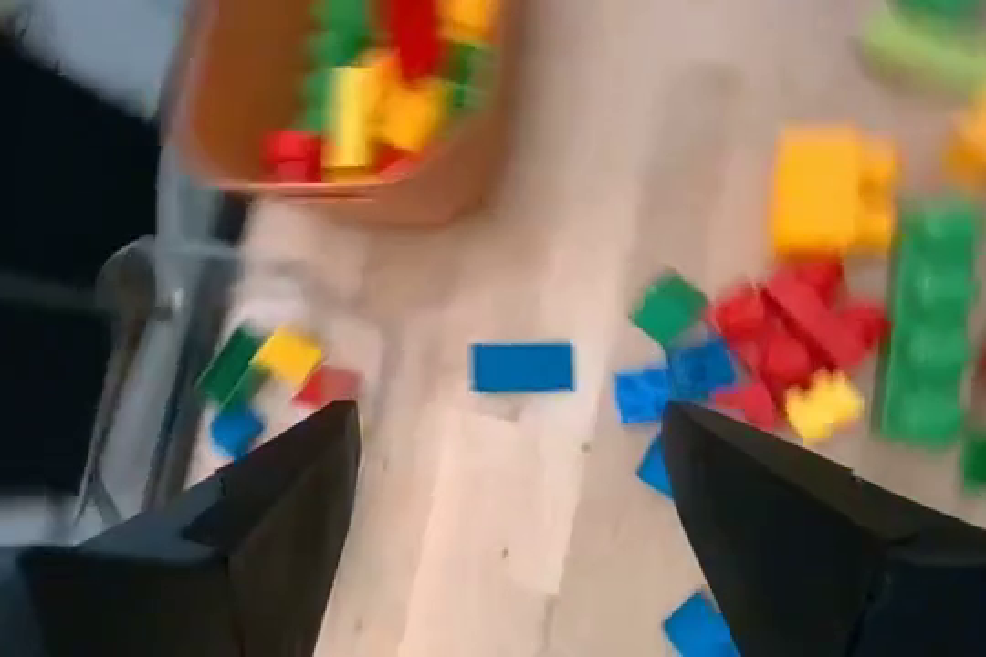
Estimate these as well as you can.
The large yellow block at column 837, row 166: how far above or below the gripper axis, as the wrist camera sees it? Report lengths in cm. -> 3.2 centimetres up
I need the distance between the fingertips and the small yellow block at column 289, row 354. Report lengths in cm. -> 35.2 centimetres
How far do the fingertips need to slide left or right to match up with the large yellow block at column 837, row 166? Report lengths in cm. -> 20.1 centimetres to the right
